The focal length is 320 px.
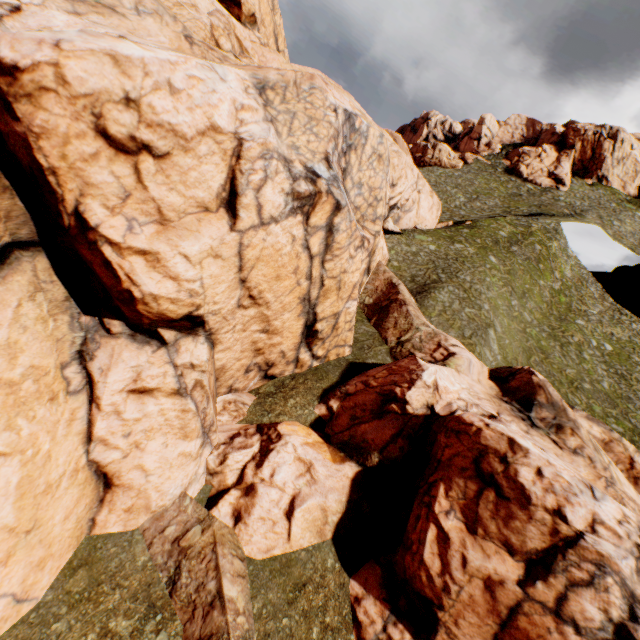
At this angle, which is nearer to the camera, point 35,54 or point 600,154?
point 35,54

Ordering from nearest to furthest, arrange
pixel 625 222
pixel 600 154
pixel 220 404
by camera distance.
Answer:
1. pixel 220 404
2. pixel 625 222
3. pixel 600 154

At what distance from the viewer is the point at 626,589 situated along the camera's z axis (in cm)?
1000

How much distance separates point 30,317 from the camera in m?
10.9

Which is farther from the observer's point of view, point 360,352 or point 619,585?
point 360,352

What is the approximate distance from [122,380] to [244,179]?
8.99 meters

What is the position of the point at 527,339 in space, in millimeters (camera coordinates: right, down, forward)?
(19463, 1829, 30016)

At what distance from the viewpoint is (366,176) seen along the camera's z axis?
17.9 m

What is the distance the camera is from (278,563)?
12.3 meters

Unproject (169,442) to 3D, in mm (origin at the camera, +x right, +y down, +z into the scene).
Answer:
(-6008, 4890, 12773)

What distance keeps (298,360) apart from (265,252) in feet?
27.9

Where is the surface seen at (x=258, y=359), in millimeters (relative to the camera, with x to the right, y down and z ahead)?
(-3375, 2168, 17562)

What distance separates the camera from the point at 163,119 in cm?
1013

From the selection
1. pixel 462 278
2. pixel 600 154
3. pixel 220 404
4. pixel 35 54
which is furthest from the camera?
pixel 600 154

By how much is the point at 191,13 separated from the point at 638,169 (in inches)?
3422

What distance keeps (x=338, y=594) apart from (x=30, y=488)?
11133 mm

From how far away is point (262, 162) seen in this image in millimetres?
12422

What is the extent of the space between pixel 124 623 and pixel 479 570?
38.0 ft

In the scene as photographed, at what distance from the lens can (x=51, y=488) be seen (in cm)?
1056

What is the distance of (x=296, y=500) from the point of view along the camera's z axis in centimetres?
1358

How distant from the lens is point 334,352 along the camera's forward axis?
72.4ft

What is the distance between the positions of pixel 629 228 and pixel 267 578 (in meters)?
76.1

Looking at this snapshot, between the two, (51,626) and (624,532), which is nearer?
(51,626)
